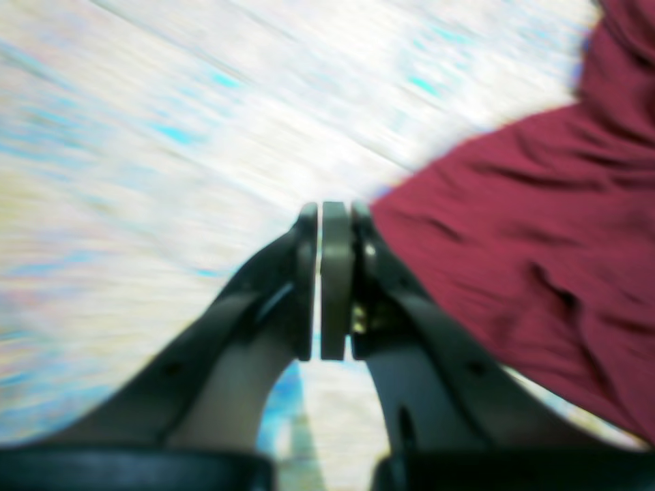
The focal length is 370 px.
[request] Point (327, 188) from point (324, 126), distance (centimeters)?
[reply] 7cm
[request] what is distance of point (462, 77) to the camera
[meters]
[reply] 0.39m
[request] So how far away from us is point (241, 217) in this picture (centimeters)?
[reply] 33cm
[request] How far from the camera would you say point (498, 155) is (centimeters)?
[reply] 34cm
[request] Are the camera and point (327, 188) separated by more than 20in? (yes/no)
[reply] no
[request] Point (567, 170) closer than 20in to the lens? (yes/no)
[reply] yes
